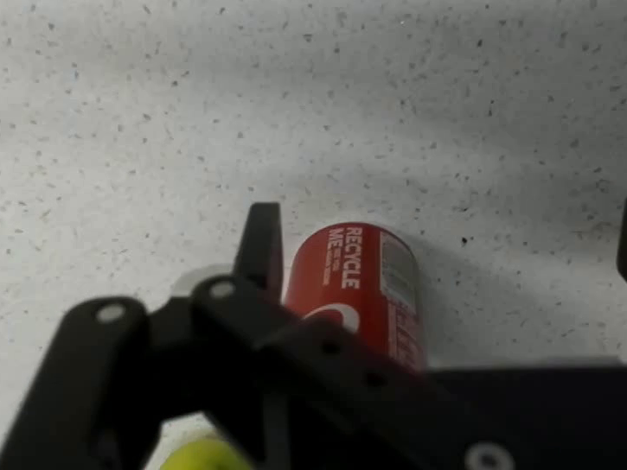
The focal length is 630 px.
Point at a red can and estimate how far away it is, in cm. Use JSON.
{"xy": [354, 289], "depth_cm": 23.1}
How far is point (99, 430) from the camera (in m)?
0.083
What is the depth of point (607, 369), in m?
0.091
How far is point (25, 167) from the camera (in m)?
0.274
